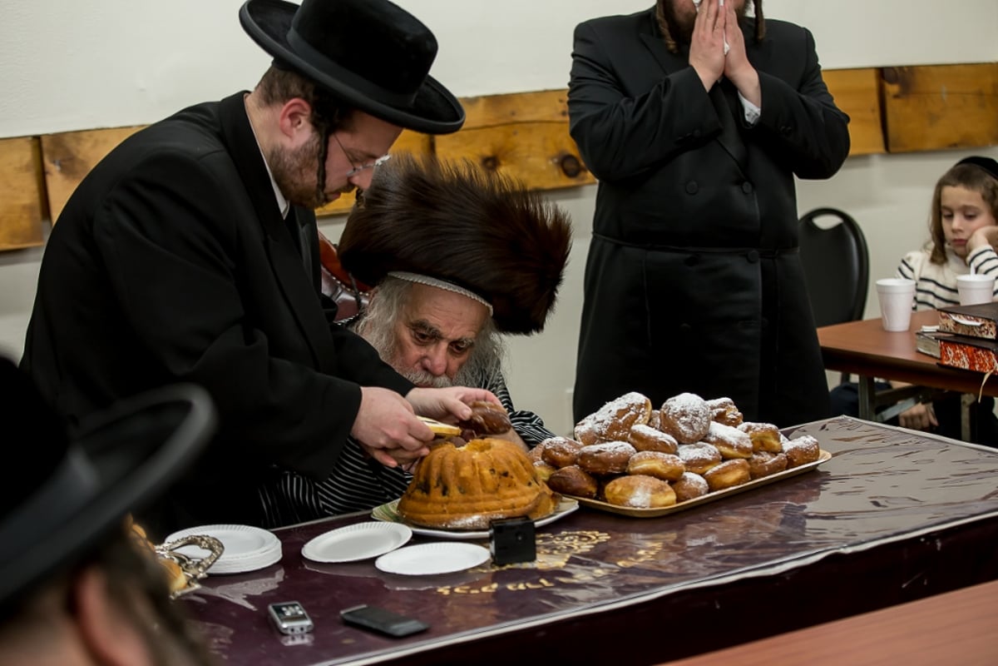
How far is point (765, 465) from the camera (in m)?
2.34
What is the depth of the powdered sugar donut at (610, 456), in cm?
229.7
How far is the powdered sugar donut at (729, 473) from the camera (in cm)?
226.6
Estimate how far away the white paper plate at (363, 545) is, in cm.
212.7
